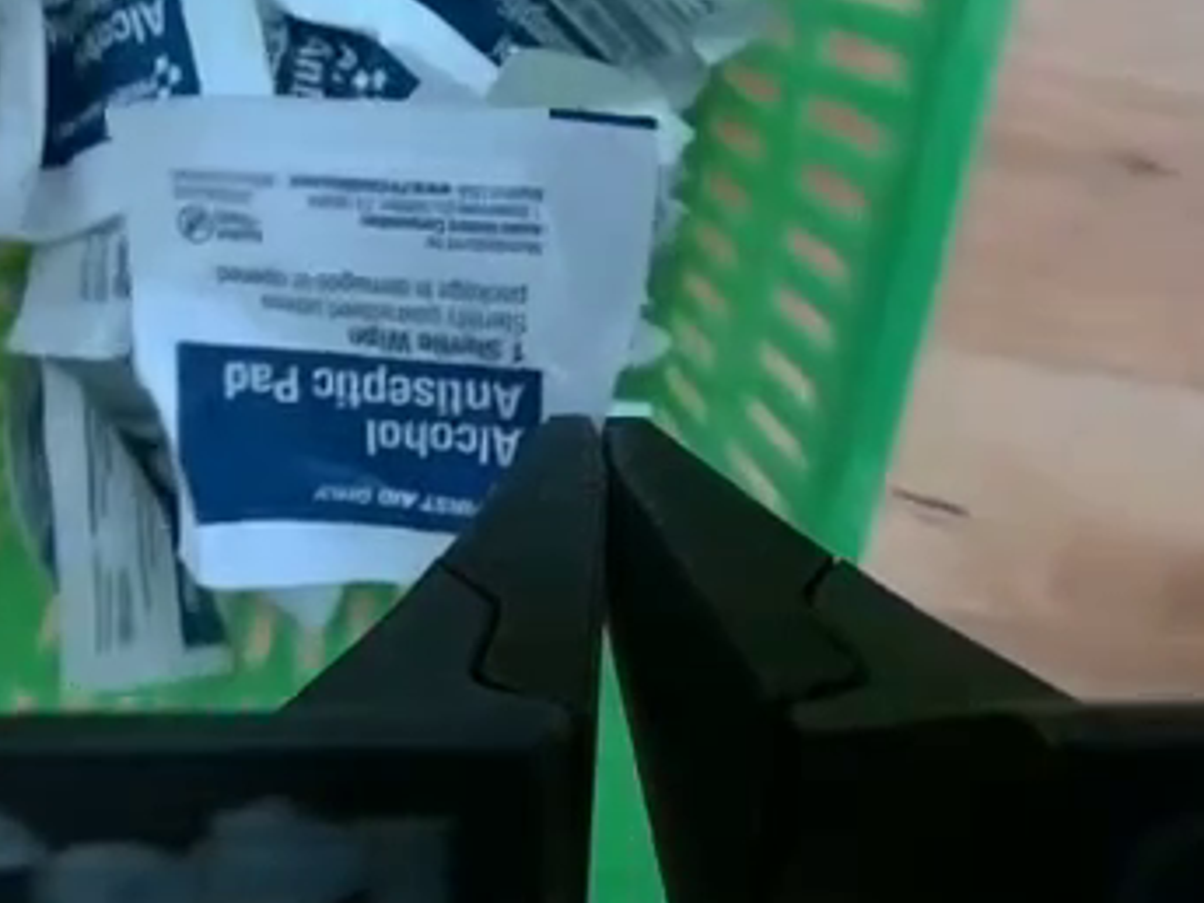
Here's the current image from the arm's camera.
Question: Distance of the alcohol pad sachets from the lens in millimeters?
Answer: 113 millimeters.

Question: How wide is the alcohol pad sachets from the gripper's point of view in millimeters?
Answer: 50 millimeters.

